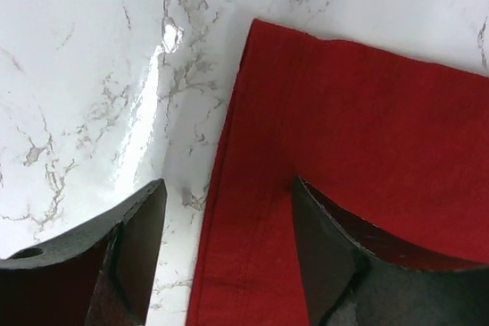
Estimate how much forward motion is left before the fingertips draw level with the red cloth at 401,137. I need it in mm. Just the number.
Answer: 13
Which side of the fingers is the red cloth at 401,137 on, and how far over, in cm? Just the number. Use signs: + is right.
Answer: 7.3
